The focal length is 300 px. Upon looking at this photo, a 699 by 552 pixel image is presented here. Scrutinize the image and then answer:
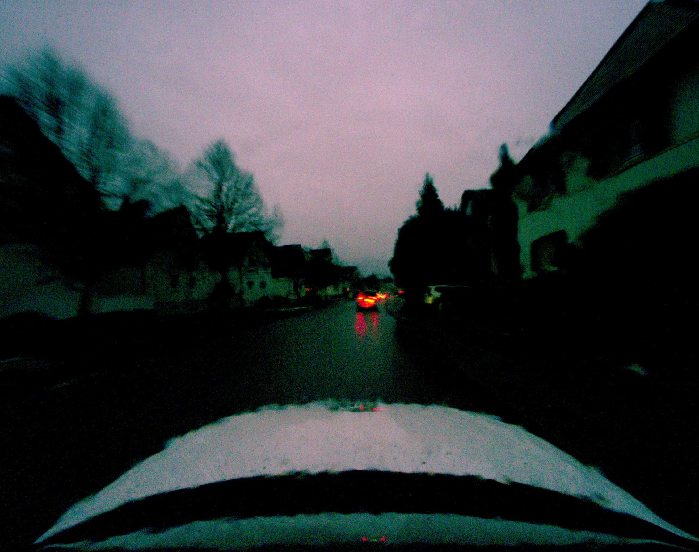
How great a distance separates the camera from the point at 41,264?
15.0 m

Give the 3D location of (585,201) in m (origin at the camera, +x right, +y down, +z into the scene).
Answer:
(8.60, -2.66, 11.08)

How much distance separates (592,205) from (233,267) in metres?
34.3

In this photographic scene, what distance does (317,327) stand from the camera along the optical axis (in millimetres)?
12689

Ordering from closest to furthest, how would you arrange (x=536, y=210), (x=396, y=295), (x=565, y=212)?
(x=565, y=212)
(x=536, y=210)
(x=396, y=295)

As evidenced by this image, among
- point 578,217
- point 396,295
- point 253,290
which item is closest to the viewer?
point 578,217

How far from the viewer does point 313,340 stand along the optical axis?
9211 mm

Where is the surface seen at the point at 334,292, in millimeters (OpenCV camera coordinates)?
(-4195, 4297, 77999)

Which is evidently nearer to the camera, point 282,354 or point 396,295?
point 282,354

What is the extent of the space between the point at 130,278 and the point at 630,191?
92.2 ft

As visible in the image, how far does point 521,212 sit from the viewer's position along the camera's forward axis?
1550 centimetres

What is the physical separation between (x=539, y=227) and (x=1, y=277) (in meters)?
24.4

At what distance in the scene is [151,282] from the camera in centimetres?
2229

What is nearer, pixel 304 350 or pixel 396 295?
pixel 304 350

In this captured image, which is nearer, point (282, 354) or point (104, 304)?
point (282, 354)

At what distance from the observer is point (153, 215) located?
381 inches

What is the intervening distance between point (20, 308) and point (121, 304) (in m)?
5.24

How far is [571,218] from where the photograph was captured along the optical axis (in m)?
11.8

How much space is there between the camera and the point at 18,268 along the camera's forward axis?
14.0 m

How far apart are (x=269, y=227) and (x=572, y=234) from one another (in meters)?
17.1

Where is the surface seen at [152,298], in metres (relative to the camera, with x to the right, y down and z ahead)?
(-13.17, 1.52, 19.95)

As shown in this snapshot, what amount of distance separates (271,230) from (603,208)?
17.8 metres

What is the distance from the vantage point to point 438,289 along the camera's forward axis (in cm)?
1878
